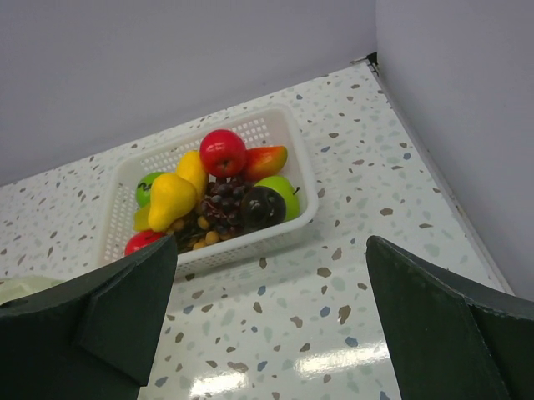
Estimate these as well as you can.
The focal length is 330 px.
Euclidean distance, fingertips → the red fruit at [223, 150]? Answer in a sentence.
The distance from the fingertips to the red fruit at [223, 150] is 398 millimetres.
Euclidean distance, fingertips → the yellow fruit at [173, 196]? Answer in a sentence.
The distance from the fingertips to the yellow fruit at [173, 196] is 353 millimetres.
